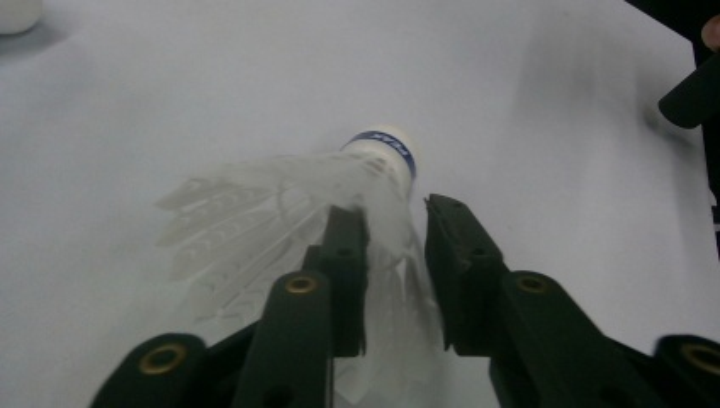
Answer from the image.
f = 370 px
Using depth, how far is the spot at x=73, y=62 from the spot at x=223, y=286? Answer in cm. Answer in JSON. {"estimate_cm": 10.1}
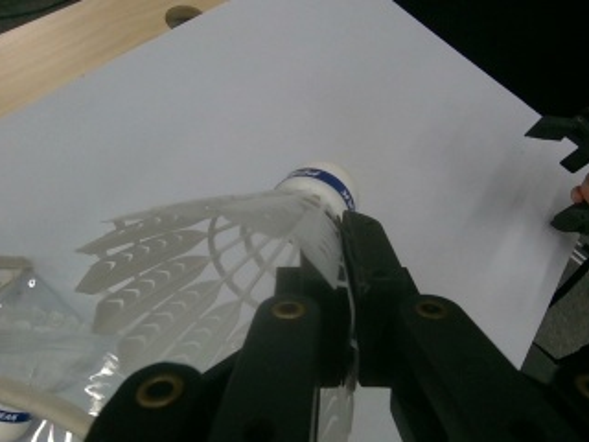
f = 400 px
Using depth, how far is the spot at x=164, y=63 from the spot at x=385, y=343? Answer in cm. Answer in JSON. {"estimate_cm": 41.4}
